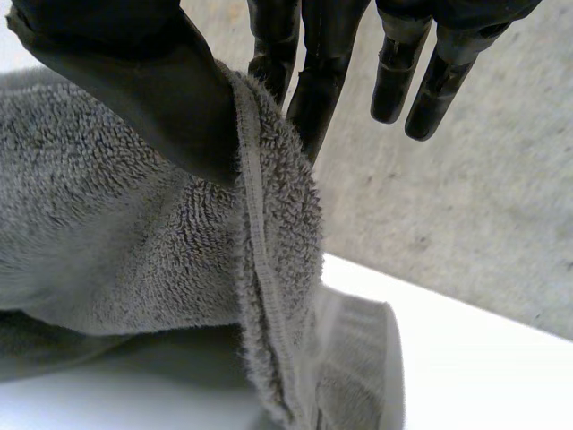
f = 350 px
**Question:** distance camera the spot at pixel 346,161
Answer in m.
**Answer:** 0.634 meters

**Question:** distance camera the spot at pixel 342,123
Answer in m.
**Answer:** 0.631 meters

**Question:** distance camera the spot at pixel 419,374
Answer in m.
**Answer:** 0.336 meters

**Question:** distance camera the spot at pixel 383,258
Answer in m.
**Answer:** 0.619 meters

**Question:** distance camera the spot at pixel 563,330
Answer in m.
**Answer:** 0.512 meters

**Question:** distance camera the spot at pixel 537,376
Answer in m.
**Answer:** 0.389 meters

